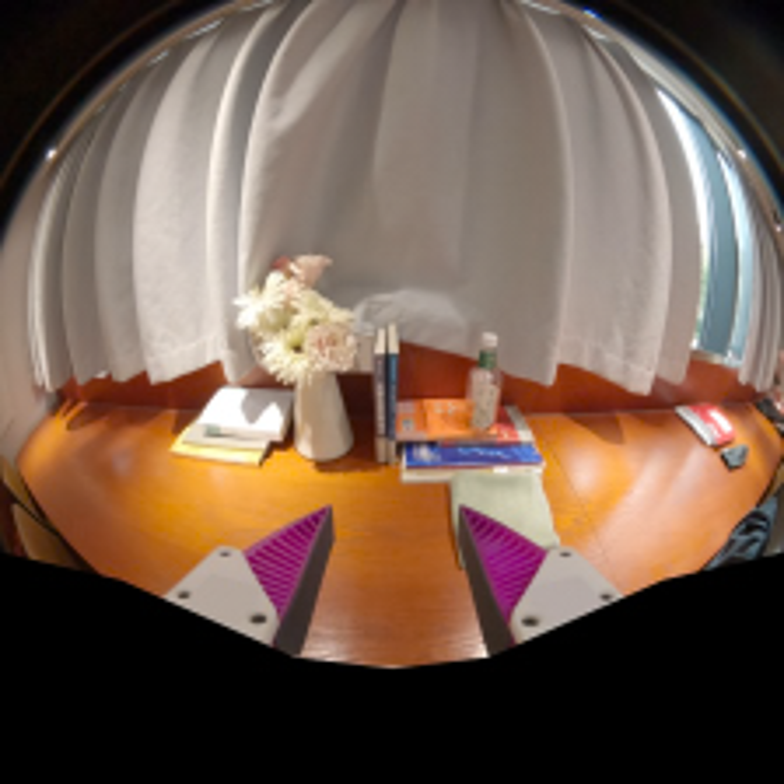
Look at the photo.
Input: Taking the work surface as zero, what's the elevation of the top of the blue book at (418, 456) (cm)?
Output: 2.8 cm
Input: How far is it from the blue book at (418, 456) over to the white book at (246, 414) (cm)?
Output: 40.1 cm
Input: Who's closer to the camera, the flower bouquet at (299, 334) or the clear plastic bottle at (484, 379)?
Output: the flower bouquet
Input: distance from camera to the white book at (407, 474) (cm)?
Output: 57.2 cm
